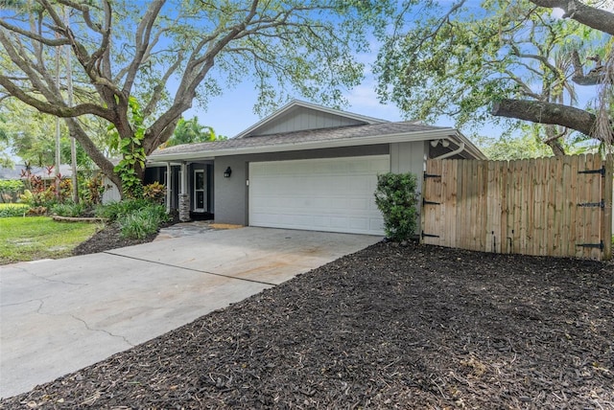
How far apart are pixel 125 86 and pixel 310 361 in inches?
509

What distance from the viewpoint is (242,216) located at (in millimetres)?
10570

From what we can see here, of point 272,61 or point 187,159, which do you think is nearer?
point 187,159

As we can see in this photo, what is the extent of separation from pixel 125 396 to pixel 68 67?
53.0ft

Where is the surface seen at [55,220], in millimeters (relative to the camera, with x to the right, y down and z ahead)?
(-9361, 588, 11664)

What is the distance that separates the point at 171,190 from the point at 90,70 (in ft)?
18.6

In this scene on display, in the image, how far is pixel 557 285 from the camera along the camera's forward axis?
13.0 feet

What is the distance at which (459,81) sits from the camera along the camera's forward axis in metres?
9.77

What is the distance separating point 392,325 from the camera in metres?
2.82

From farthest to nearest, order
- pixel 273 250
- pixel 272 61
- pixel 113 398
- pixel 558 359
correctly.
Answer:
pixel 272 61
pixel 273 250
pixel 558 359
pixel 113 398

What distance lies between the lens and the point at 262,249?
6738mm

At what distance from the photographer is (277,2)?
11.1 meters

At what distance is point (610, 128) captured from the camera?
15.4 feet

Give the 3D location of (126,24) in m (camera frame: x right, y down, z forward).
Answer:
(-7.24, -7.24, 12.56)

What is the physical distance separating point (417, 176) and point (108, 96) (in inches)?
432

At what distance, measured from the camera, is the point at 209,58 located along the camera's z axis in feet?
39.9

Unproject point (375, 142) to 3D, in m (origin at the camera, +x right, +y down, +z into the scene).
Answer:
(1.57, -1.44, 7.20)

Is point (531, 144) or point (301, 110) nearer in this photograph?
point (301, 110)

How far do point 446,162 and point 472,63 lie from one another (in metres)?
3.57

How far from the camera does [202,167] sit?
1438 centimetres

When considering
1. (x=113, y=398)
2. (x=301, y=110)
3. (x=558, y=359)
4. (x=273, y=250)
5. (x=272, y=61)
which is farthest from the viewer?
(x=272, y=61)

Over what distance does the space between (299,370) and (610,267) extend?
5294 millimetres

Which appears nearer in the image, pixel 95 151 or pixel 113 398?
pixel 113 398
